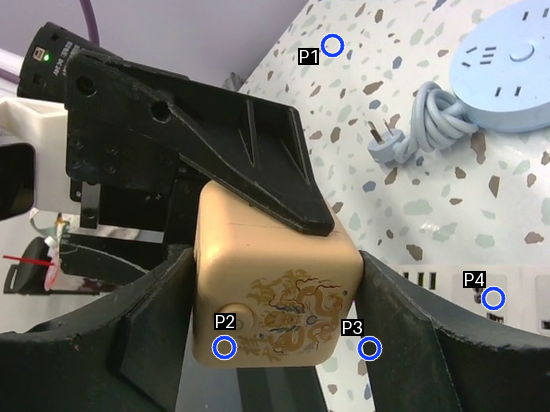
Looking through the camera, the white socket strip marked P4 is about 22.8 centimetres away.
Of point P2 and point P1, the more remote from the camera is point P1.
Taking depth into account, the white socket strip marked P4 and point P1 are 40.3 centimetres apart.
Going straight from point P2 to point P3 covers 5.0 centimetres.
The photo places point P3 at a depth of 12.0 centimetres.
